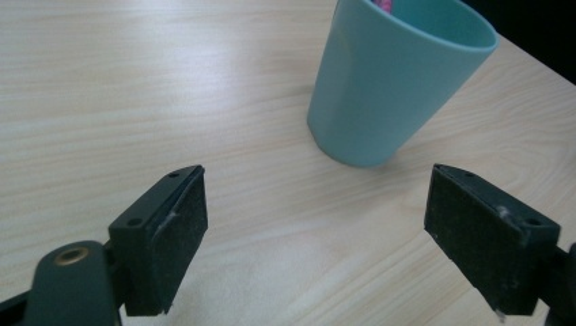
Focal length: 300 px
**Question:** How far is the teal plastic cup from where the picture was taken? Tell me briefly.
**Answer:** 5.9 inches, roughly.

